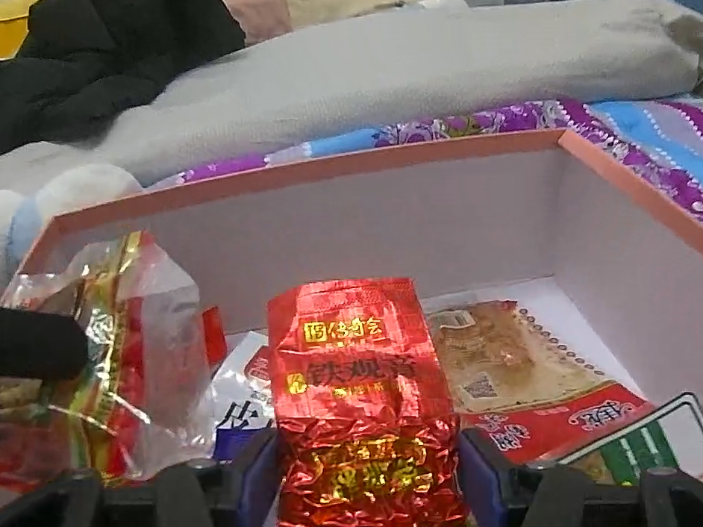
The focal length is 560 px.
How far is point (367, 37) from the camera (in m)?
0.738
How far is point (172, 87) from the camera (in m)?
0.738
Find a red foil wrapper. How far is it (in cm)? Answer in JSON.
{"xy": [363, 407], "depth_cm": 14.5}
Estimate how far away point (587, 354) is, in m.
0.329
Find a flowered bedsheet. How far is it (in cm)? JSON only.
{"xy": [695, 161], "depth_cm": 53.4}
